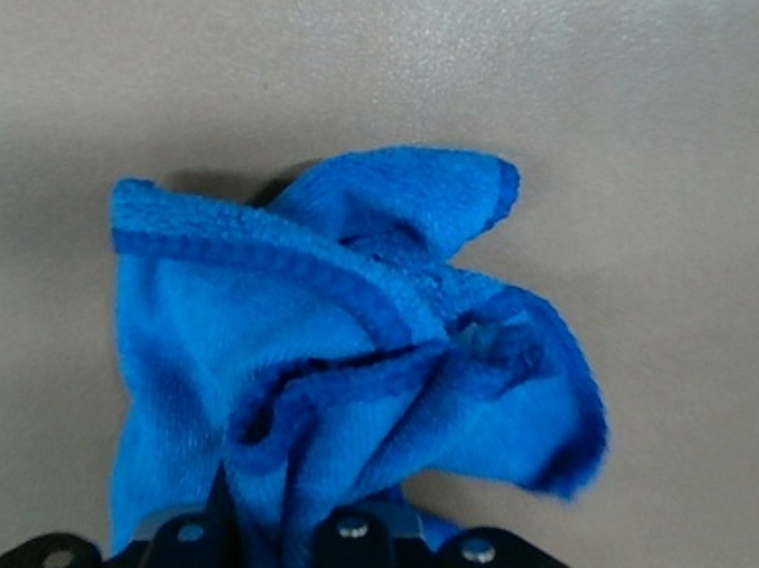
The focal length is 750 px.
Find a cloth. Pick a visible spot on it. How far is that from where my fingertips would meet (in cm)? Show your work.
Where the fingertips would meet: at (289, 470), depth ≈ 16.4 cm
Cloth: at (309, 348), depth ≈ 12.8 cm
Ahead = object depth - fingertip depth = 12.8 - 16.4 = -3.6 cm
Right of the fingertips ≈ 0.6 cm
Down from the fingertips ≈ -3.4 cm
Straight-line distance = √(ahead² + right² + down²) = √((-3.6)² + 0.6² + (-3.4)²) = 5.0 cm
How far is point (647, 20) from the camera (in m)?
0.152
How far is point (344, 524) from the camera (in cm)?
11.7
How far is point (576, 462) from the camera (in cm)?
15.3
